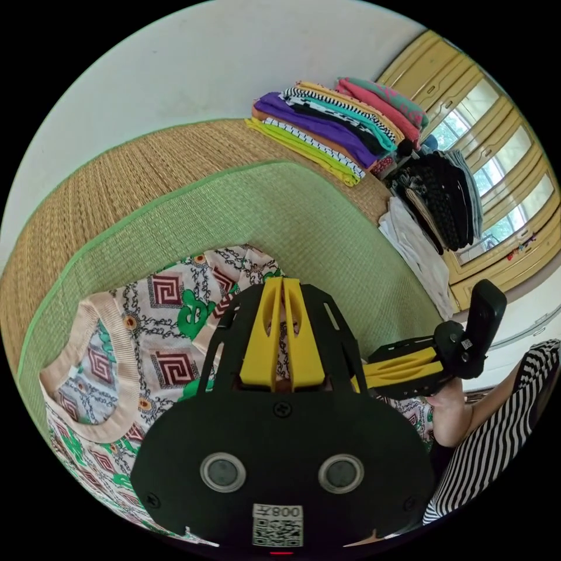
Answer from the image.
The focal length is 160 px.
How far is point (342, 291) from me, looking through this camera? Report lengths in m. Its depth is about 0.242 metres.
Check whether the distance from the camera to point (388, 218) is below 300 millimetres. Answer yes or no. No
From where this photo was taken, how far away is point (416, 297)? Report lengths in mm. 329 millimetres or so.
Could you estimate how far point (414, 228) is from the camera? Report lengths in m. Looks like 0.460 metres.
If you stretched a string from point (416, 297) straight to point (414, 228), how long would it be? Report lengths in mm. It's about 306 millimetres.
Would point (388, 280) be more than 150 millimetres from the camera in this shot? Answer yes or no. Yes
